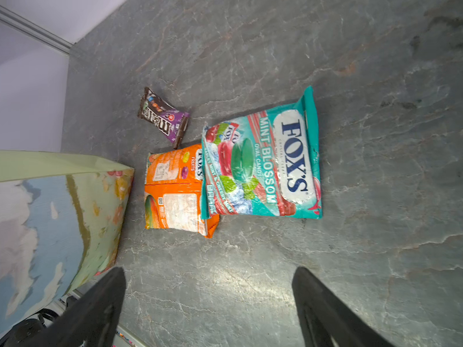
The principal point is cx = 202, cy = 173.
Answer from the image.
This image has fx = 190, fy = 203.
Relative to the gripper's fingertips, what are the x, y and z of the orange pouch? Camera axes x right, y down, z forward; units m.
(-0.049, -0.048, 0.205)
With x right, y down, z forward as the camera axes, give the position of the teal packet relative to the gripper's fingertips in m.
(0.062, -0.073, 0.134)
